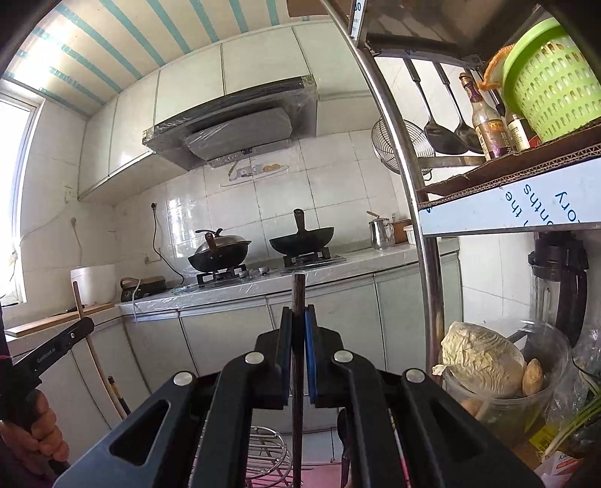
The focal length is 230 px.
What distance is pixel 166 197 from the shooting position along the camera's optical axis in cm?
138.8

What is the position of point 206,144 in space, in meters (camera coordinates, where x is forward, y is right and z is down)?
(1.123, -0.519, -0.622)

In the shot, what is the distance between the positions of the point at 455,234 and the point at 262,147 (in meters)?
1.332

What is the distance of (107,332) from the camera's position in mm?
734

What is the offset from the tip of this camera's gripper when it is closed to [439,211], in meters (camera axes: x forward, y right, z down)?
(0.132, 0.183, -0.094)

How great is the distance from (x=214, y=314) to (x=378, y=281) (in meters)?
0.623

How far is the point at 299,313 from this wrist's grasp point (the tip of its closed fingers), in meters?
0.016

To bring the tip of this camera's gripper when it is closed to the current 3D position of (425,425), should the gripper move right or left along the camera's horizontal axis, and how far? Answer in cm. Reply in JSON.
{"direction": "right", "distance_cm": 3.4}

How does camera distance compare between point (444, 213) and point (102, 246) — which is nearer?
point (444, 213)

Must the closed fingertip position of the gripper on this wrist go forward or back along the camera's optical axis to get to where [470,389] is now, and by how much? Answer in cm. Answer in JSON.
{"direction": "forward", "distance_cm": 9.3}

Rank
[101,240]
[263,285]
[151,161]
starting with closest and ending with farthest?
[263,285]
[151,161]
[101,240]

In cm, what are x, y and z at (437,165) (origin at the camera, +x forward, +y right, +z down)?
(32.3, 23.6, -15.3)

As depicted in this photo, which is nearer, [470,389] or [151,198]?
[470,389]

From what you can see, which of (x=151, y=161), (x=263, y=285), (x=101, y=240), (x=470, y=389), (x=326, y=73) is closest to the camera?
(x=470, y=389)

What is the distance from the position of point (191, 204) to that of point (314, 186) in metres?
0.802

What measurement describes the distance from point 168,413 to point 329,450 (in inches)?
40.98

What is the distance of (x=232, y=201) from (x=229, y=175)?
172mm

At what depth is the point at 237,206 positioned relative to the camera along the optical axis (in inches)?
53.81

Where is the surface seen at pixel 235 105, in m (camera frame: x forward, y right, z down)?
(0.847, -0.284, -0.667)

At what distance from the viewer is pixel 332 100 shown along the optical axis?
36.52 inches

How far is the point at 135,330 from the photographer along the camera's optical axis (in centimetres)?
85.2

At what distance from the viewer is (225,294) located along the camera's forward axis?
31.84 inches

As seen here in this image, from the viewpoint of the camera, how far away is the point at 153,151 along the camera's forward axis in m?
0.969

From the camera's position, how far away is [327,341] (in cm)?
9.1

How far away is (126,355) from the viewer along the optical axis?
0.808m

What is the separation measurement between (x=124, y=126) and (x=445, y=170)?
1.755m

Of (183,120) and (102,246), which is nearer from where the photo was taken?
(183,120)
